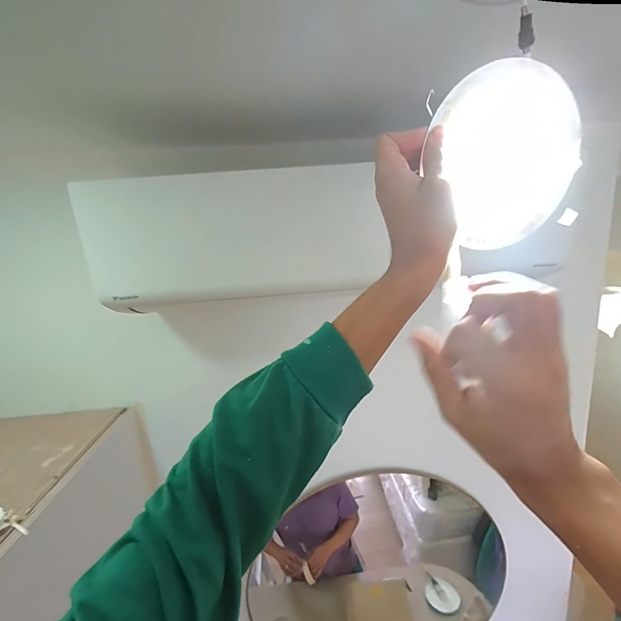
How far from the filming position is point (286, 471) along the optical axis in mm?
265

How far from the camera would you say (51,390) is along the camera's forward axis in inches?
35.23

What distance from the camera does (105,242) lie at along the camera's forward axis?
660 millimetres

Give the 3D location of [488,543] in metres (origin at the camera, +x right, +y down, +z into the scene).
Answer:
(1.064, 1.398, 2.067)

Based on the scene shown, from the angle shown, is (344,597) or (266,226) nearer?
(266,226)

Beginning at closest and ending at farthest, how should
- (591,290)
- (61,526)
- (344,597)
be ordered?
(61,526)
(591,290)
(344,597)

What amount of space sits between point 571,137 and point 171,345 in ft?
3.386

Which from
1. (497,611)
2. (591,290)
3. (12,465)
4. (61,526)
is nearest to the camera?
(61,526)

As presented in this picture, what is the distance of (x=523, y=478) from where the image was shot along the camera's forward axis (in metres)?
0.234

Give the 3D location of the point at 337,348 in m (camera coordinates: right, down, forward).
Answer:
(0.022, 0.030, 0.278)

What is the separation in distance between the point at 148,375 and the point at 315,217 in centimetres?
71.1

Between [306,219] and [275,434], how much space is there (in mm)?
639

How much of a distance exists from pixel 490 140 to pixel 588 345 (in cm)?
100.5

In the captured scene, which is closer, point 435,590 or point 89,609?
point 89,609

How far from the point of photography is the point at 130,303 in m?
0.700

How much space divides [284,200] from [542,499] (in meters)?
0.681

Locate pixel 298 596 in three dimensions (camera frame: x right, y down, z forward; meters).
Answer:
(-0.060, 1.451, 1.750)

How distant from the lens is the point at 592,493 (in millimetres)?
220

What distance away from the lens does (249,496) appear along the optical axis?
9.82 inches

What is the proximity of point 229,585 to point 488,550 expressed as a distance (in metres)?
2.462

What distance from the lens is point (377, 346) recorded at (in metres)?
0.296

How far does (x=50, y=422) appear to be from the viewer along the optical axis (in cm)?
88.2

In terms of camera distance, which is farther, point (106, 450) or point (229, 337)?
point (229, 337)
